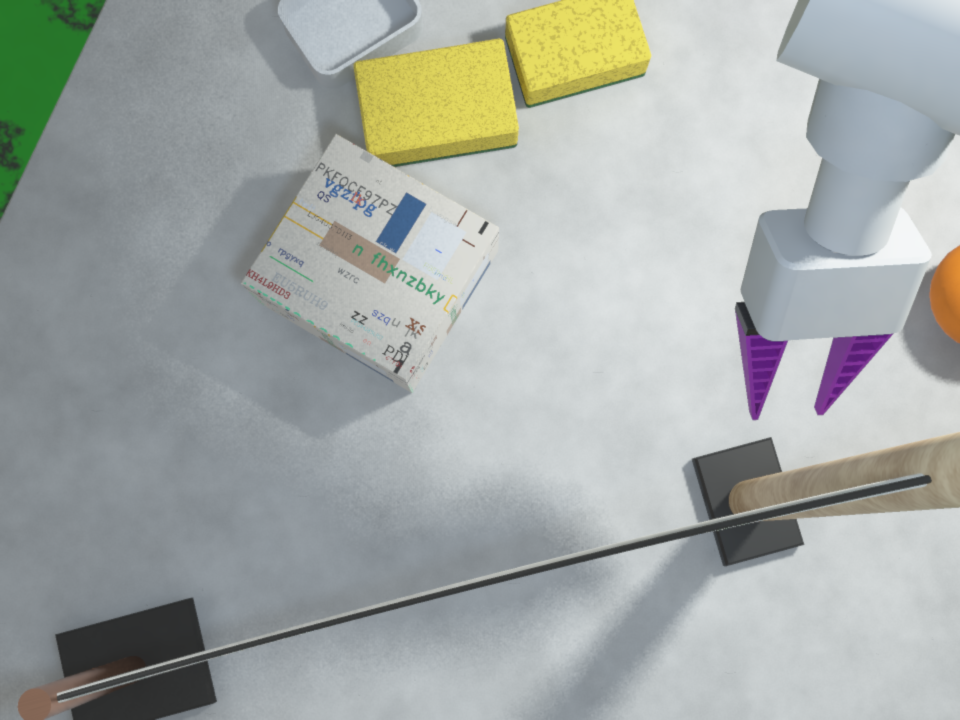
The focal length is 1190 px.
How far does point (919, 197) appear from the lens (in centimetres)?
90.8

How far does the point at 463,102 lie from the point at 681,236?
0.192m

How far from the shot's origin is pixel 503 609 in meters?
0.864

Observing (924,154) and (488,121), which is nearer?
(924,154)

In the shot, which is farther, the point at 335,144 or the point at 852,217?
the point at 335,144

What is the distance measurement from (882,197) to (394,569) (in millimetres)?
455

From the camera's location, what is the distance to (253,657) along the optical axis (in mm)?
859

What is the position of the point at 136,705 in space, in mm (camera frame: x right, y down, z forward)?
(-242, 243, 840)

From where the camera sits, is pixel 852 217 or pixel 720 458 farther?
pixel 720 458

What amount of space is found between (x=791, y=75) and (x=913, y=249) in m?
0.359

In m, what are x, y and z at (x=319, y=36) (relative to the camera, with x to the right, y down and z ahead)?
(-0.125, -0.251, 0.926)

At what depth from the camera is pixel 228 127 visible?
0.919m

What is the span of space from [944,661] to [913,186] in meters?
0.353

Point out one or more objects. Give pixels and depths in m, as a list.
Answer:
- box (373, 262): 0.830 m

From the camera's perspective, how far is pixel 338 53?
92.4 centimetres

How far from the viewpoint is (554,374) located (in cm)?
88.9

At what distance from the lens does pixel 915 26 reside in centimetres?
48.7

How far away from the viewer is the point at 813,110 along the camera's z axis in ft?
1.840
